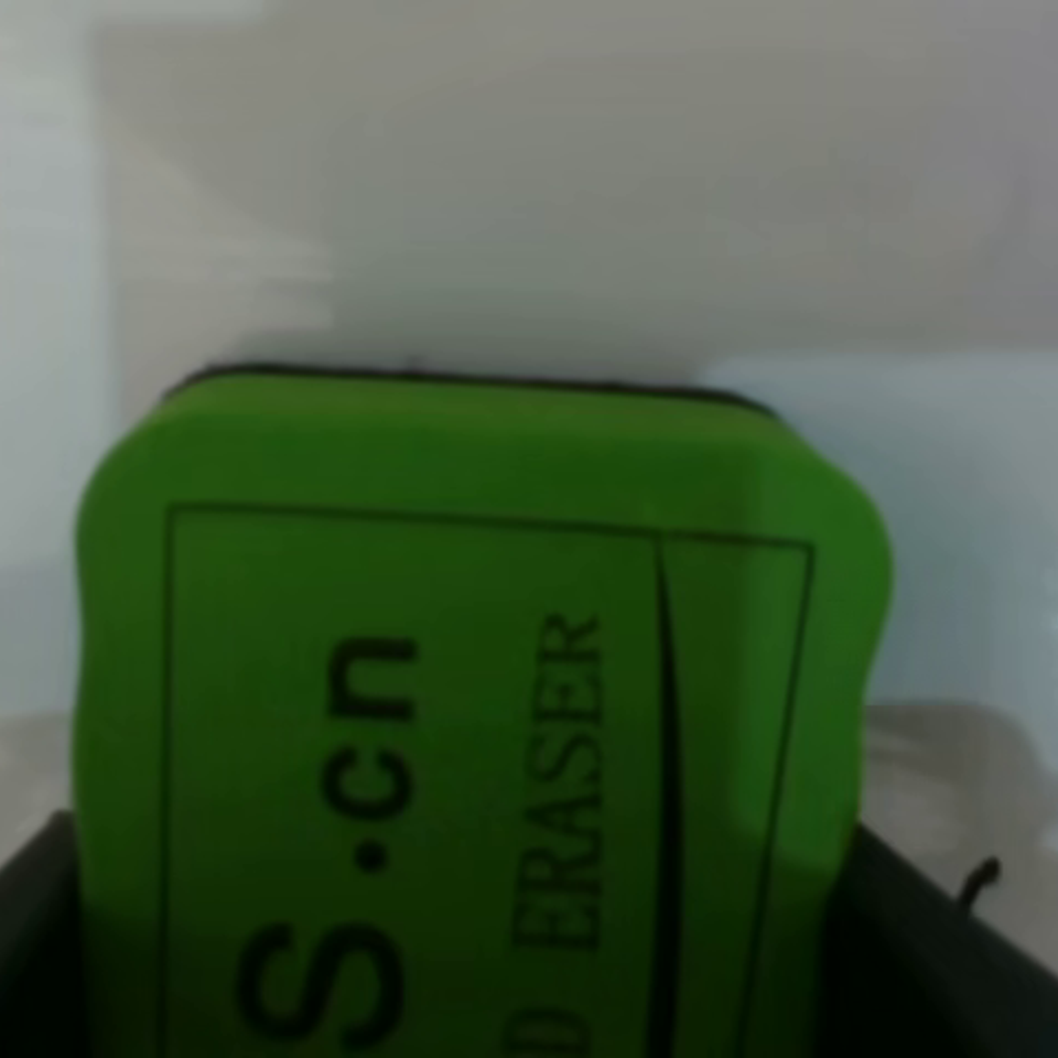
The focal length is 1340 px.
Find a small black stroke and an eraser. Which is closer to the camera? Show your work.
Small black stroke: pixel (981, 884), depth ≈ 12.8 cm
Eraser: pixel (481, 730), depth ≈ 9.8 cm
Compare the depths: 9.8 < 12.8
Closer to the camera: eraser
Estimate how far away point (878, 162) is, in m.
0.105
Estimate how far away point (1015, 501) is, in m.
0.114
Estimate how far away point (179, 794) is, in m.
0.099
